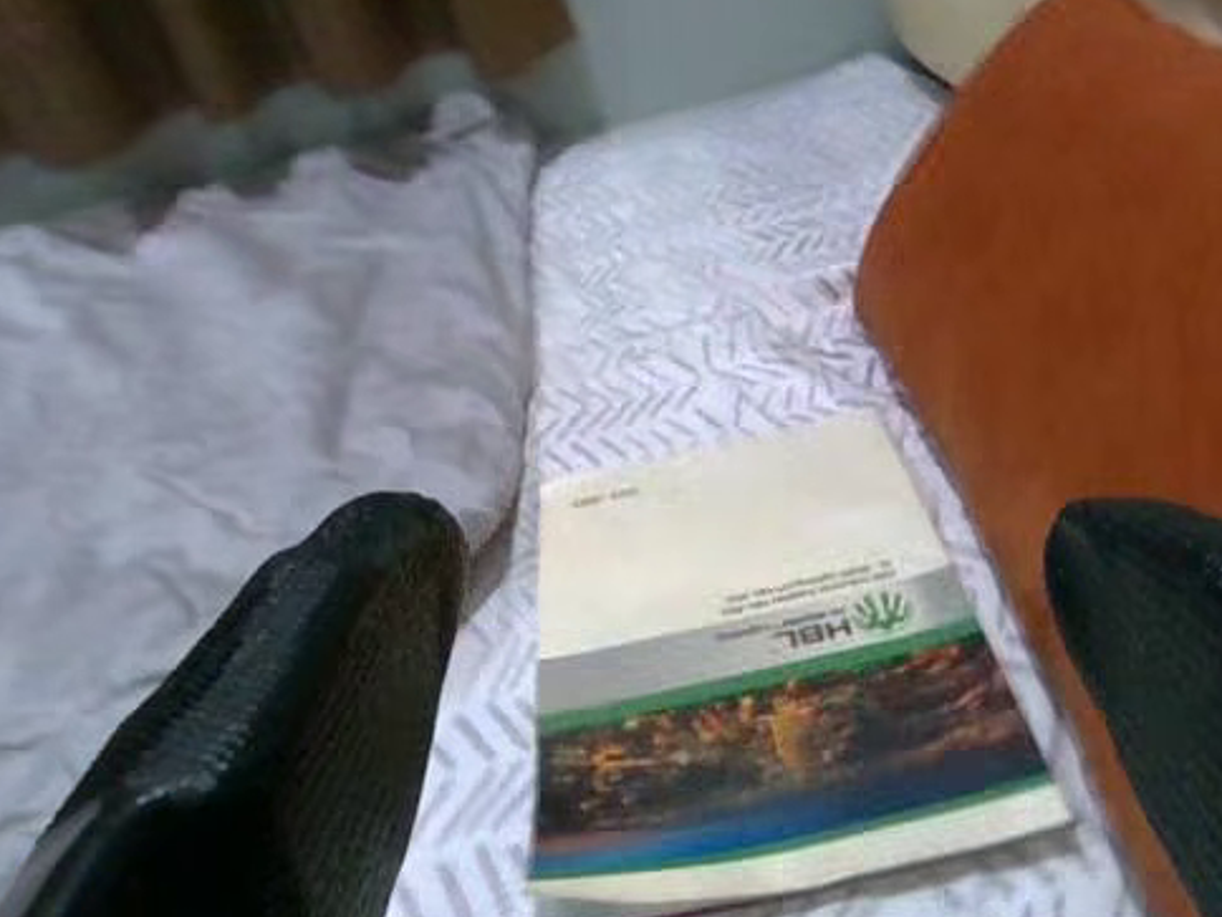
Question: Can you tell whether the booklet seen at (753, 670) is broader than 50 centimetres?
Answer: no

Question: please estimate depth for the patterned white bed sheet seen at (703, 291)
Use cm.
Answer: 77.0 centimetres from the camera.

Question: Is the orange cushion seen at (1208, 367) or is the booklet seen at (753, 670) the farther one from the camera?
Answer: The booklet, by depth.

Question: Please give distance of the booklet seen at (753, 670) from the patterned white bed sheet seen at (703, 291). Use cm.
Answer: It's about 38.3 centimetres.

